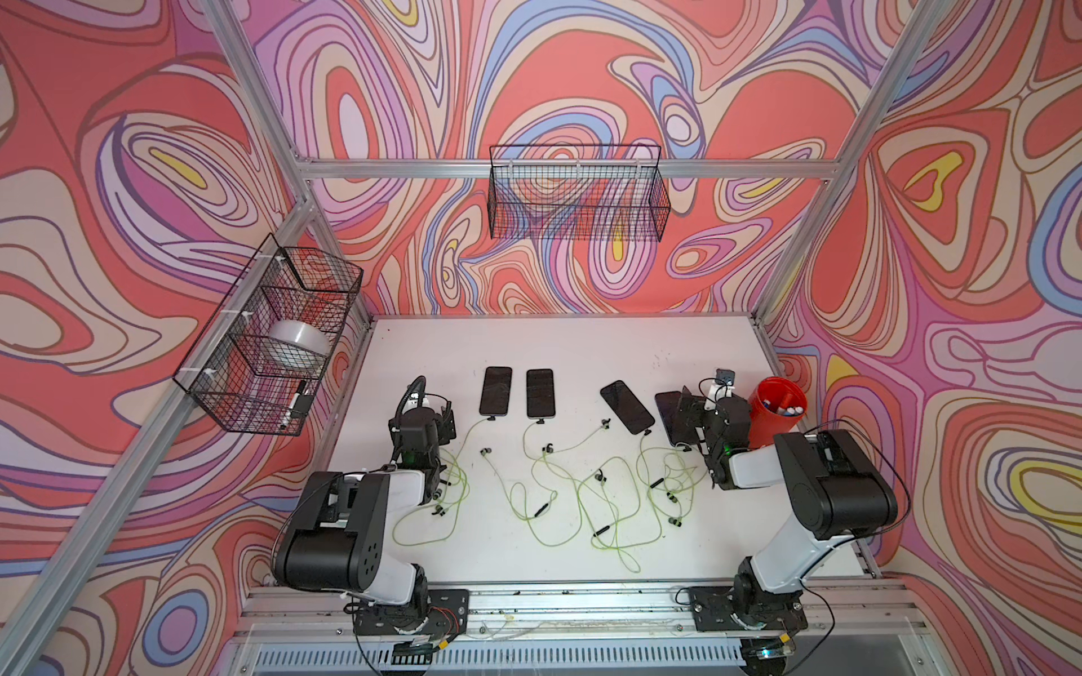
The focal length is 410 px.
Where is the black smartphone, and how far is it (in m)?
(634, 417), 1.016 m
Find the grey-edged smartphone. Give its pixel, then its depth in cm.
(539, 382), 107.5 cm
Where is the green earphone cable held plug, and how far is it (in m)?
(678, 522), 0.848 m
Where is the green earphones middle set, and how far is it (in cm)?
(610, 504), 87.8 cm
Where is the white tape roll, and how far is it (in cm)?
(298, 335), 75.1 cm
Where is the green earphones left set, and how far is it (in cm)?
(557, 519), 86.3 cm
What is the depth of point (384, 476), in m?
0.500
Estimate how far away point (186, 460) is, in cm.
64.7
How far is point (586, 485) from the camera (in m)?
0.907
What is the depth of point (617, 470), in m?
0.921
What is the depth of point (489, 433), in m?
0.997
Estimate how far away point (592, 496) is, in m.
0.890
